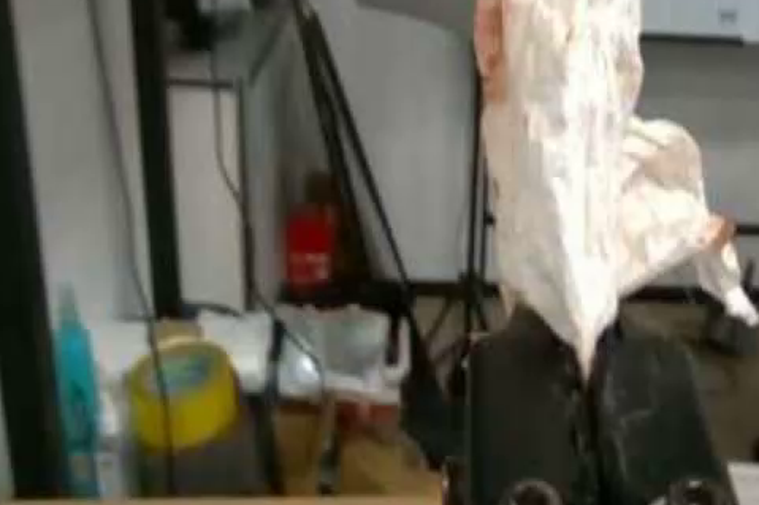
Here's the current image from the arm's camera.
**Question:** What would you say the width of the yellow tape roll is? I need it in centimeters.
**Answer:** My estimate is 12.2 centimetres.

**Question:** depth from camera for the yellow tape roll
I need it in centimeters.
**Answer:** Maybe 96.3 centimetres.

